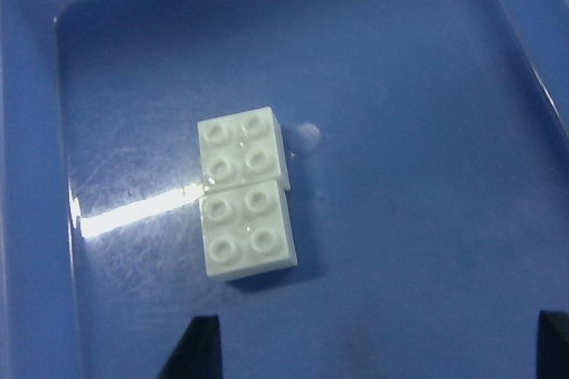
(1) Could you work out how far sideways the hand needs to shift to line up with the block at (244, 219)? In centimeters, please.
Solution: left by 4.8
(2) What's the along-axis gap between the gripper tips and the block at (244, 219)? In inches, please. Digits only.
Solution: 1.8
